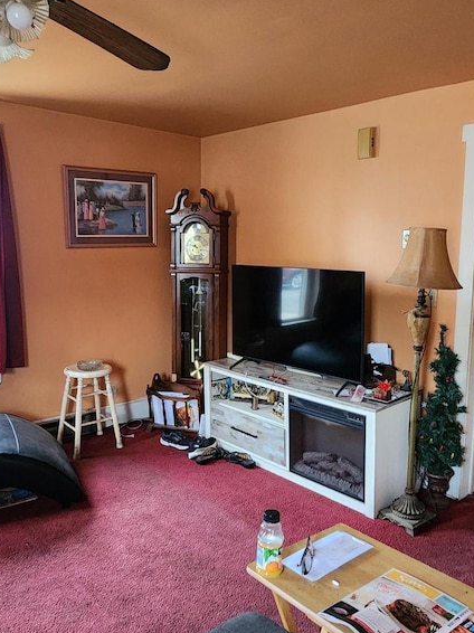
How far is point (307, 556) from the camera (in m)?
1.70
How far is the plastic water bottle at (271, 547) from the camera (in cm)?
167.2
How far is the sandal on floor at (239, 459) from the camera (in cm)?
358.8
